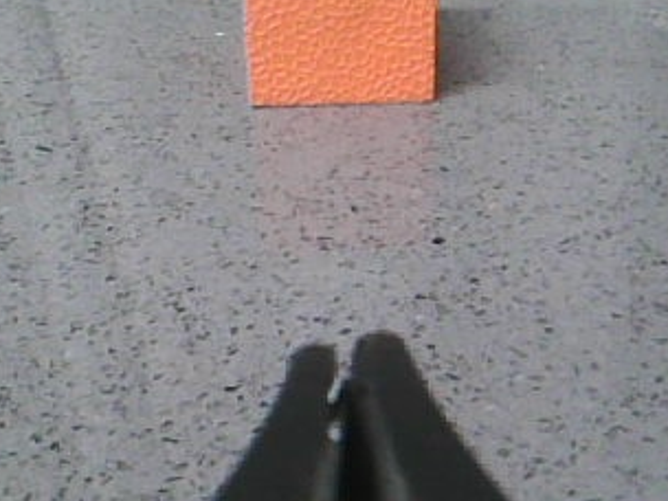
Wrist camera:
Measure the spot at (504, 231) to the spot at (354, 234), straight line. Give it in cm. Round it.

approx 4 centimetres

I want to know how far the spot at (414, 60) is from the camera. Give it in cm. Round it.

34 centimetres, roughly.

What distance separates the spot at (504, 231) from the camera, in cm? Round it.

Around 28 centimetres.

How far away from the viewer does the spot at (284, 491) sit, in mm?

Estimated at 85 millimetres.

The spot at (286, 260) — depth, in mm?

Close to 275 millimetres.

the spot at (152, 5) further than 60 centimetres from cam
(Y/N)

N

